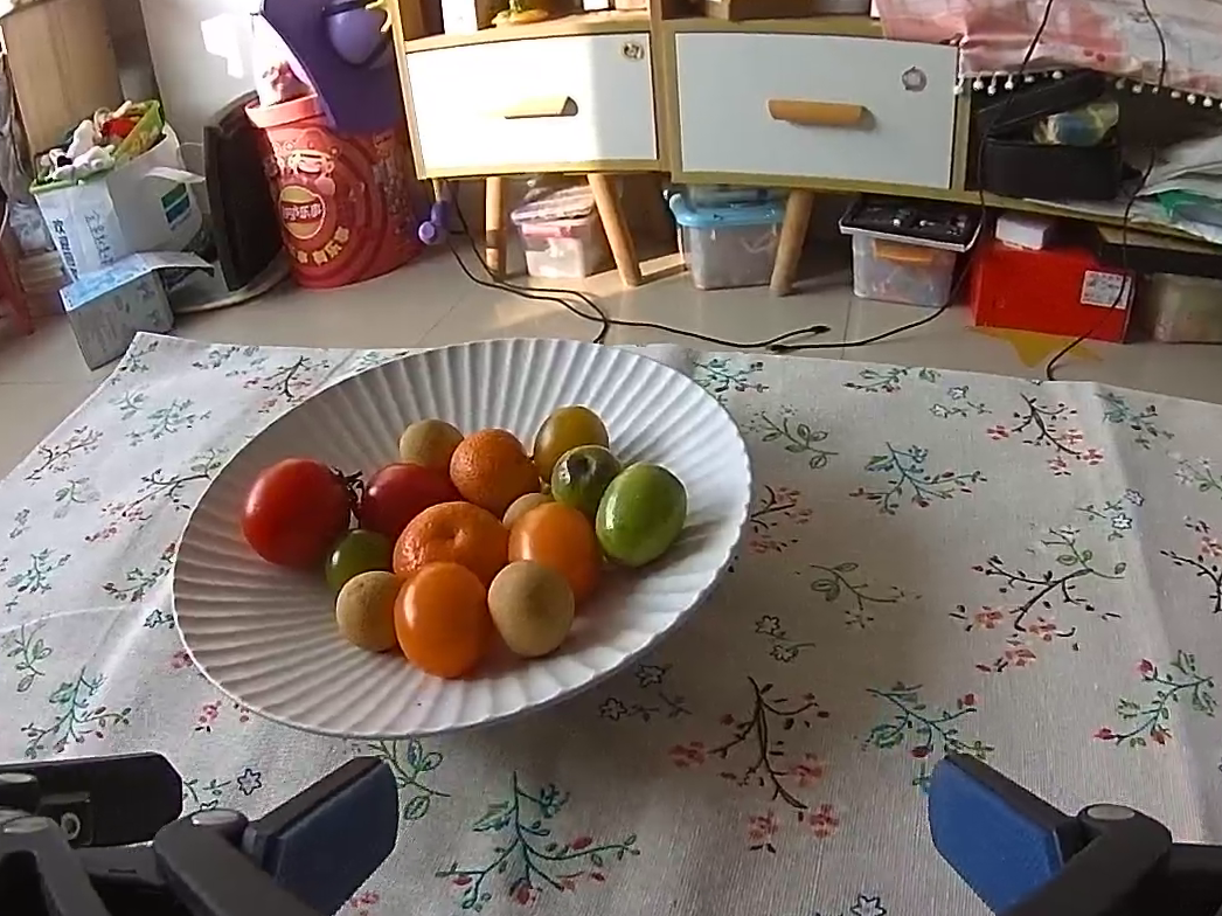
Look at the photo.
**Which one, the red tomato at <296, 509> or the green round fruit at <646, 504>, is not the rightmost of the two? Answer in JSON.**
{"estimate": "the red tomato"}

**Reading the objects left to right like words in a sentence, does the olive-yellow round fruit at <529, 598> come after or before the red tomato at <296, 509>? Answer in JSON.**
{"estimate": "after"}

